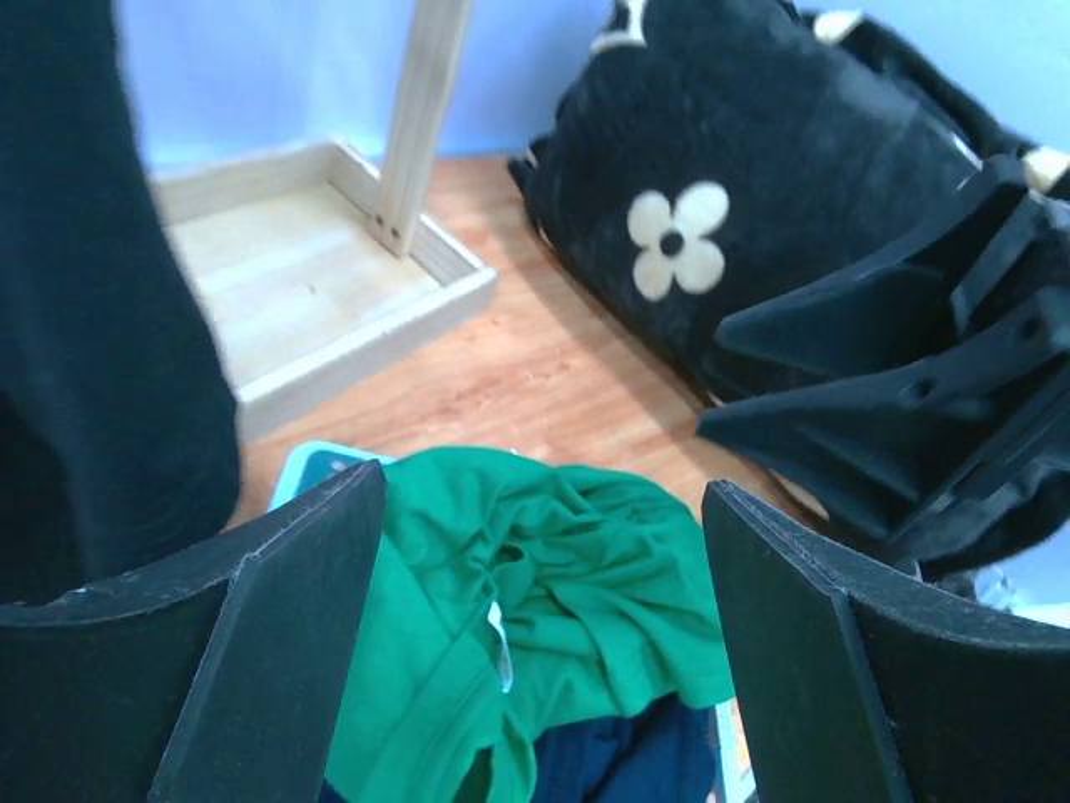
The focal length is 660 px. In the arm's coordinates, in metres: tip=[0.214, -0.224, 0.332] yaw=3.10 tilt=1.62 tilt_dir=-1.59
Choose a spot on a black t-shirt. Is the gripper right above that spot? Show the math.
Black t-shirt: at (117, 400)
Spot straight below the gripper: (404, 694)
Error right in the image ≈ -0.098 m
Error up in the image ≈ 0.015 m
Image right, in the arm's axes = (cos(yaw), sin(yaw)) = (cos(3.10), sin(3.10)) = (-0.999, 0.042)
Image up, in the arm's axes = (-sin(yaw), cos(yaw)) = (-0.042, -0.999)
Move = error right · image right + error up · image up = -0.098 · (-0.999, 0.042) + 0.015 · (-0.042, -0.999) = (0.097, -0.019) m
Target = tip + move = (0.214, -0.224) + (0.097, -0.019) = (0.311, -0.243) m
Length of the move = √(0.097² + (-0.019)²) = 0.099 m
Lined up (within 0.02 m)? 0.099 ≥ 0.02, so no
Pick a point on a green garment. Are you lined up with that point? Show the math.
Green garment: at (589, 556)
Spot straight below the gripper: (404, 694)
Error right in the image ≈ 0.081 m
Error up in the image ≈ 0.080 m
Image right, in the arm's axes = (cos(yaw), sin(yaw)) = (cos(3.10), sin(3.10)) = (-0.999, 0.042)
Image up, in the arm's axes = (-sin(yaw), cos(yaw)) = (-0.042, -0.999)
Move = error right · image right + error up · image up = 0.081 · (-0.999, 0.042) + 0.080 · (-0.042, -0.999) = (-0.084, -0.077) m
Target = tip + move = (0.214, -0.224) + (-0.084, -0.077) = (0.130, -0.301) m
Length of the move = √((-0.084)² + (-0.077)²) = 0.114 m
Lined up (within 0.02 m)? 0.114 ≥ 0.02, so no
